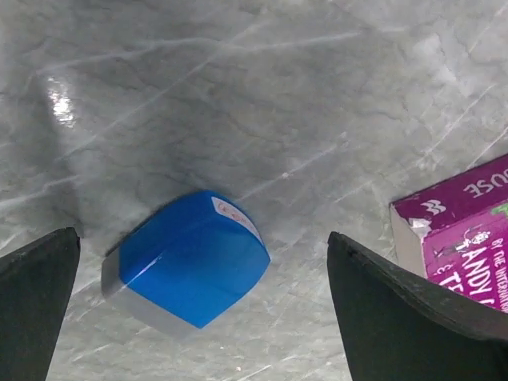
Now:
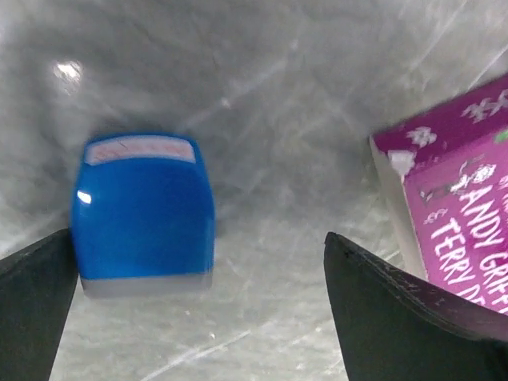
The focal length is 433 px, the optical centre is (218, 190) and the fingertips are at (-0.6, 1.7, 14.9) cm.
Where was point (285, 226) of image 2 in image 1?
[315, 273]
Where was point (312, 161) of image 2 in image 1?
[344, 221]
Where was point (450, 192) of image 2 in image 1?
[455, 251]
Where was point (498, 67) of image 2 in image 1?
[488, 154]
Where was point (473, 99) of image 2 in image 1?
[471, 178]
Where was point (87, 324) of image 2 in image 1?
[132, 358]
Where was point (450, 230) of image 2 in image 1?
[453, 280]
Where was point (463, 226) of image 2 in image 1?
[463, 277]
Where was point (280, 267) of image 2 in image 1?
[306, 308]
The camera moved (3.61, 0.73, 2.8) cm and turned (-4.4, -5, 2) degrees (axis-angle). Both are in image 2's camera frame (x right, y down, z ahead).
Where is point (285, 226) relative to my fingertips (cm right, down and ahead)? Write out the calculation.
Match in image 1: (315, 273)
Lens distortion: small
Corrected for the turn = (315, 273) rotated by (4.4, 5, -2) degrees = (357, 236)
Parallax in x = 357 − 285 = 72 px
Pixels from centre = 357 − 218 = 139 px
Depth = (focal length × move right − pixels from centre × move ahead) ÷ parallax = (433 × 3.61 − 139 × 2.8) ÷ 72 = (1563.13 − 389.2) ÷ 72 = 1173.93 ÷ 72 = 16.3 cm
Right of the camera = (x − centre x) × depth ÷ focal length = (285 − 218) × 16.3 ÷ 433 = 2.5 cm
Down from the camera = (y − centre y) × depth ÷ focal length = (226 − 190) × 16.3 ÷ 433 = 1.4 cm
From the fingertips = (right, down, depth) − fingertips = (2.5, 1.4, 16.3) − (-0.6, 1.7, 14.9) = (3.1, -0.3, 1.4) cm
Would the fingertips close on that exact spot? maybe
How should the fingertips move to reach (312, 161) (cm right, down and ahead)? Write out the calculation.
Match in image 1: (344, 221)
Lens distortion: small
Corrected for the turn = (344, 221) rotated by (4.4, 5, -2) degrees = (386, 183)
Parallax in x = 386 − 312 = 74 px
Pixels from centre = 386 − 218 = 168 px
Depth = (focal length × move right − pixels from centre × move ahead) ÷ parallax = (433 × 3.61 − 168 × 2.8) ÷ 74 = (1563.13 − 470.4) ÷ 74 = 1092.73 ÷ 74 = 14.8 cm
Right of the camera = (x − centre x) × depth ÷ focal length = (312 − 218) × 14.8 ÷ 433 = 3.2 cm
Down from the camera = (y − centre y) × depth ÷ focal length = (161 − 190) × 14.8 ÷ 433 = -1.0 cm
From the fingertips = (right, down, depth) − fingertips = (3.2, -1.0, 14.8) − (-0.6, 1.7, 14.9) = (3.8, -2.7, -0.1) cm
Would the fingertips close on that exact spot? no
